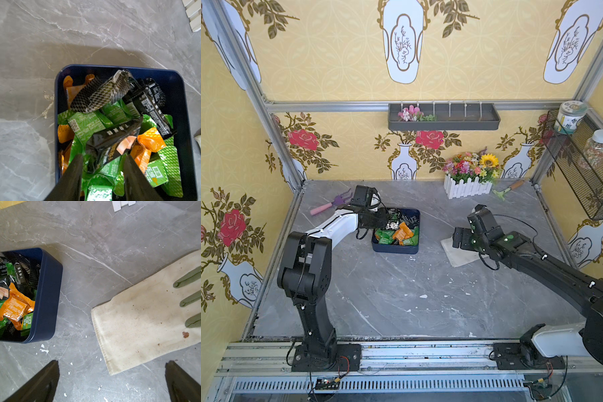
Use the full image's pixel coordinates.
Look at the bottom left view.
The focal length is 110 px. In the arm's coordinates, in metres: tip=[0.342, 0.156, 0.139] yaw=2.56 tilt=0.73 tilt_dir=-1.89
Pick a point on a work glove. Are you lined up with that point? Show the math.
Work glove: at (146, 314)
Spot straight below the gripper: (125, 346)
Error right in the picture ≈ 0.041 m
Error up in the picture ≈ 0.057 m
Picture right, in the arm's axes = (cos(yaw), sin(yaw)) = (cos(2.56), sin(2.56)) = (-0.836, 0.549)
Picture up, in the arm's axes = (-sin(yaw), cos(yaw)) = (-0.549, -0.836)
Move = error right · picture right + error up · picture up = 0.041 · (-0.836, 0.549) + 0.057 · (-0.549, -0.836) = (-0.066, -0.025) m
New position = tip + move = (0.342, 0.156) + (-0.066, -0.025) = (0.276, 0.131) m
Length of the move = √((-0.066)² + (-0.025)²) = 0.071 m
Lined up (within 0.02 m)? 0.071 ≥ 0.02, so no
